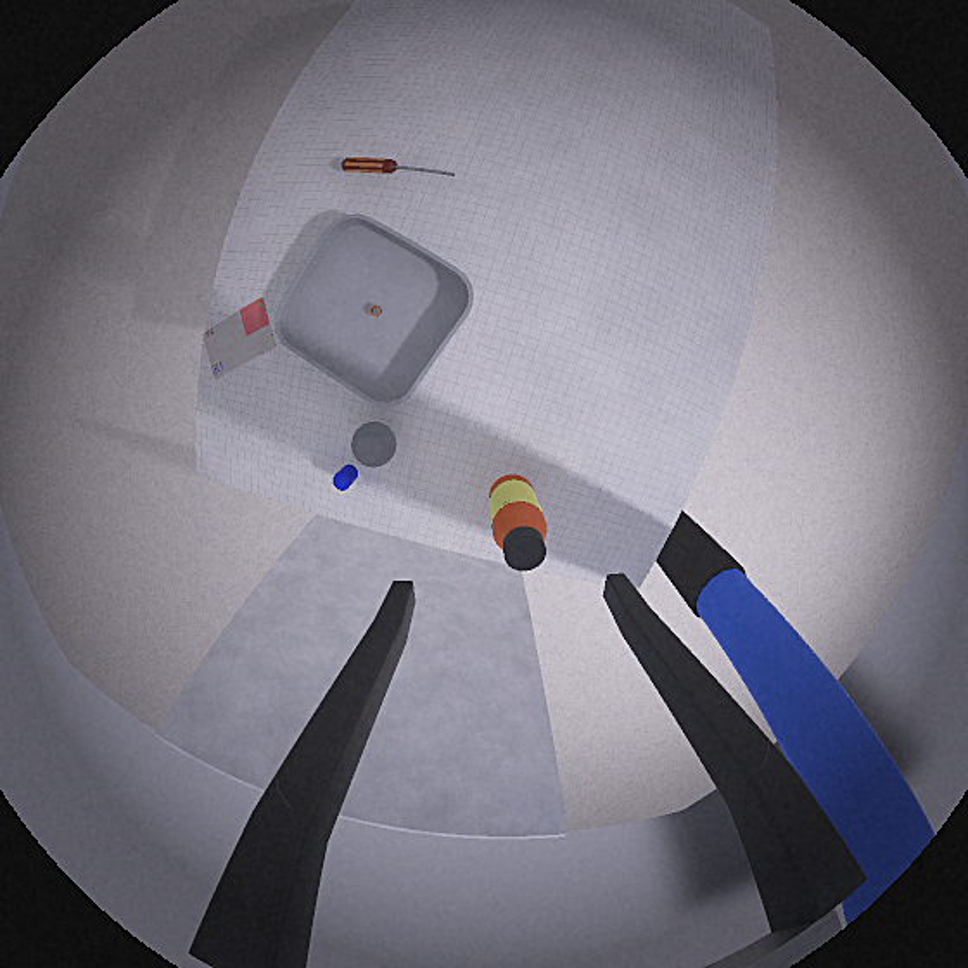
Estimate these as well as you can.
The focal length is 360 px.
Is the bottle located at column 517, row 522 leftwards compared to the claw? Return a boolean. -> False
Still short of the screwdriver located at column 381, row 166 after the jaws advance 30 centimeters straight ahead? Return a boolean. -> False
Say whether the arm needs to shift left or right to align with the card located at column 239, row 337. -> left
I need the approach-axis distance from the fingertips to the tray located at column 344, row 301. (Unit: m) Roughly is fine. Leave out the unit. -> 0.21
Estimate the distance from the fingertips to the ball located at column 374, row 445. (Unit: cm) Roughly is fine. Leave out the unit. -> 20
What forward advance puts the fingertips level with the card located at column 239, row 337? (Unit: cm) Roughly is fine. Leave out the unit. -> 21
